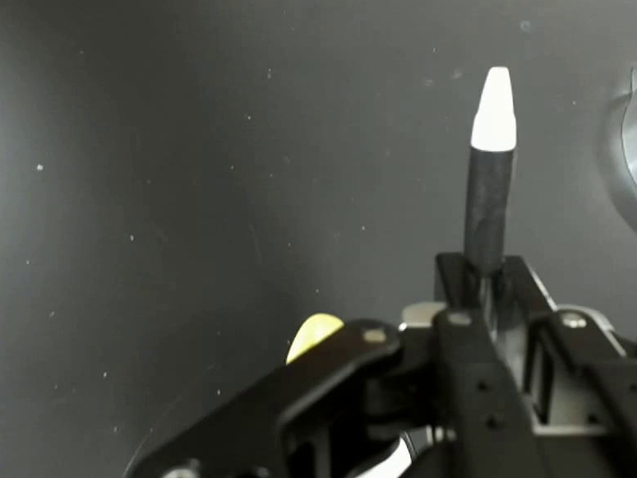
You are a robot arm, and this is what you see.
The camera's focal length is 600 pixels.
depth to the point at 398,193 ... 39.3 cm
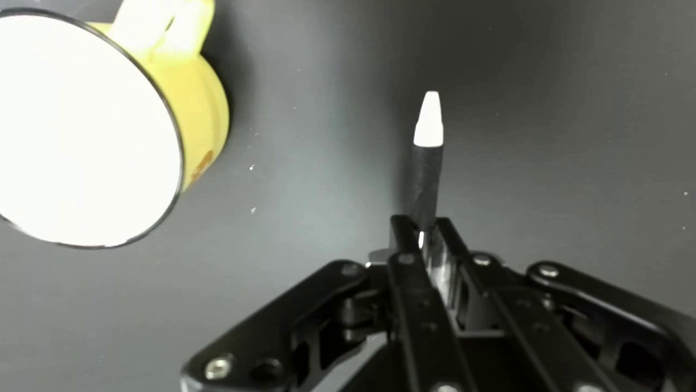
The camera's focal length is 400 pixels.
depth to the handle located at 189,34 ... 19.6 cm
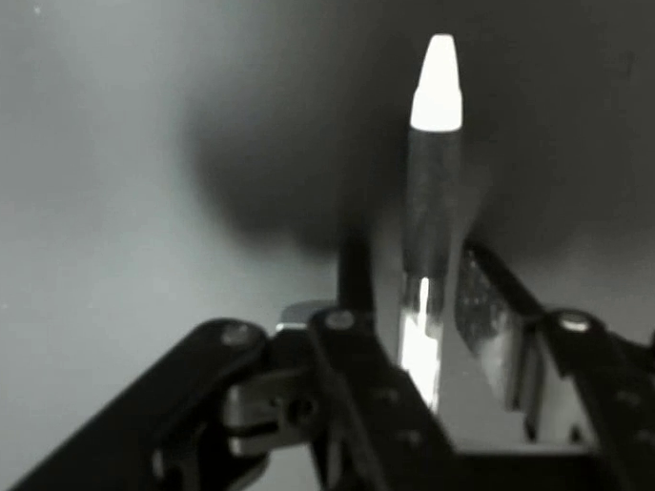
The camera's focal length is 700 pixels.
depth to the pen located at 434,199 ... 16.7 cm
